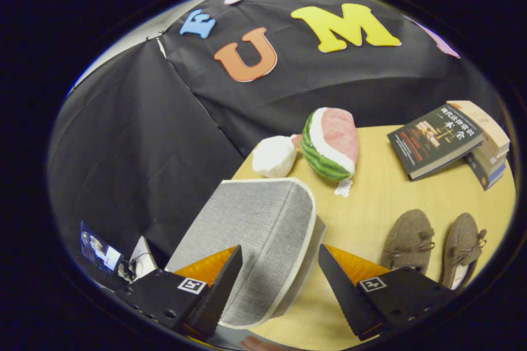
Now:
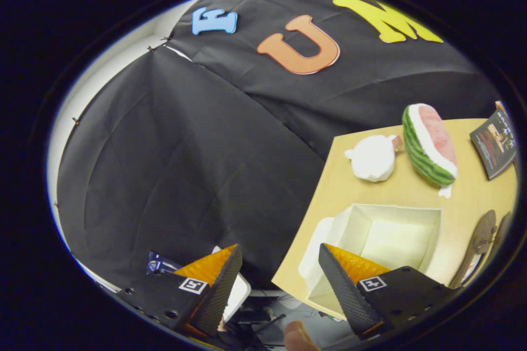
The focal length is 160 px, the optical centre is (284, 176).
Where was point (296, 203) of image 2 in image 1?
hidden
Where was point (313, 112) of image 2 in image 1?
[244, 117]
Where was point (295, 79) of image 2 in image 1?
[234, 85]
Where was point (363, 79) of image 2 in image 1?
[291, 87]
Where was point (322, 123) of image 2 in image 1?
[252, 130]
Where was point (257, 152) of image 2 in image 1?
[188, 148]
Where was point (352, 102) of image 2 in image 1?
[278, 110]
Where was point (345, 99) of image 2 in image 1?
[272, 106]
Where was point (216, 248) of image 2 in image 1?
[142, 236]
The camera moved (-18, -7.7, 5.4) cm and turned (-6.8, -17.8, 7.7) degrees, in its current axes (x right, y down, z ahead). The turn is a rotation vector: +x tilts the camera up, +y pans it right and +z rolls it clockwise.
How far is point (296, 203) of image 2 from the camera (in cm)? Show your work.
Same point in image 1: hidden, so can't triangulate
Estimated depth ≈ 107.4 cm
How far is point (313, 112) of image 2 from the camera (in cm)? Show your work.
Same point in image 1: (244, 117)
Lens distortion: too large to triangulate
Estimated depth ≈ 75.7 cm
